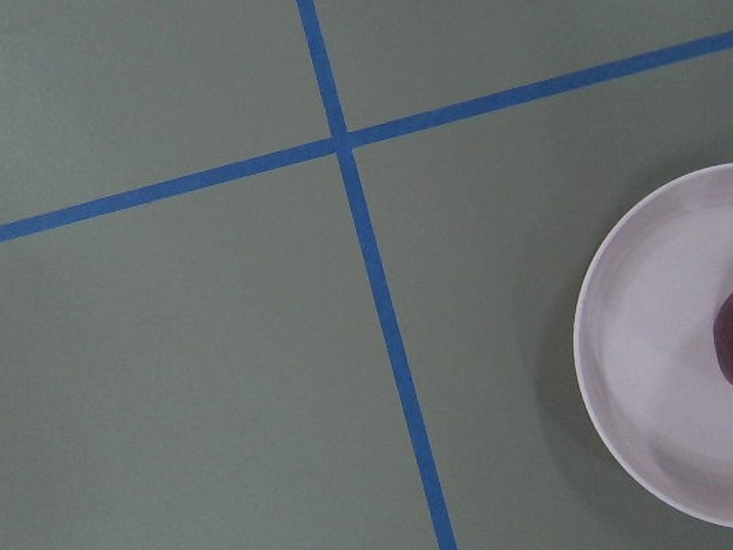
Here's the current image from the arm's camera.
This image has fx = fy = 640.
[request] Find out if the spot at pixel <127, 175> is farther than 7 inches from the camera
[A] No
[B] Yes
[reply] B
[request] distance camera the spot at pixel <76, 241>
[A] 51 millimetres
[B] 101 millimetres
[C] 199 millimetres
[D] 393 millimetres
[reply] D
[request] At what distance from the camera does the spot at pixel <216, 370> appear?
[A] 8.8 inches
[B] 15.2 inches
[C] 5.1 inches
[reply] B
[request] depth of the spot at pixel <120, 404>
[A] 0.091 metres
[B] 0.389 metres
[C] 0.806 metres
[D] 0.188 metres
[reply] B
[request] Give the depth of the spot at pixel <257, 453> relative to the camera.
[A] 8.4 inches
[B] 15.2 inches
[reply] B
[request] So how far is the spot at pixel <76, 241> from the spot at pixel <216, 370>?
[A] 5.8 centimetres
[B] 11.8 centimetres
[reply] B
